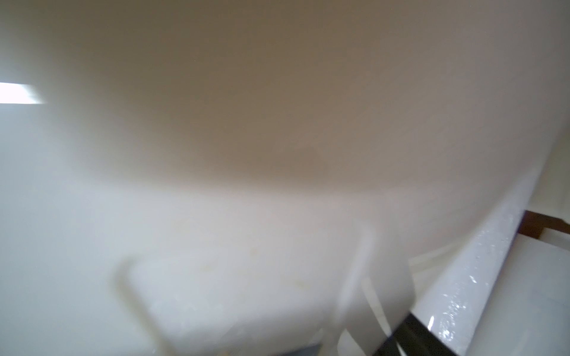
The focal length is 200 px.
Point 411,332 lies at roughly 6.4 cm from the camera.
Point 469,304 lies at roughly 17.2 cm from the camera.
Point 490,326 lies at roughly 16.7 cm from the camera.
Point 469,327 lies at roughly 17.4 cm from the camera.
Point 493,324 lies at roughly 16.6 cm from the camera.
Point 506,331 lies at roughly 16.2 cm from the camera.
